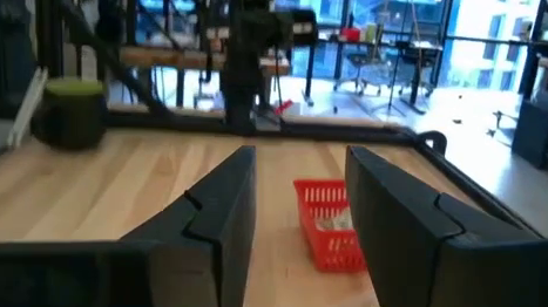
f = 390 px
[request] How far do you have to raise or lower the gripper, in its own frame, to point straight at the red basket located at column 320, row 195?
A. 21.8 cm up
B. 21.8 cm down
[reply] B
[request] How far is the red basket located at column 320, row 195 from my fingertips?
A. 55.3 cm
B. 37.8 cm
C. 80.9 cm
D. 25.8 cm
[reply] B
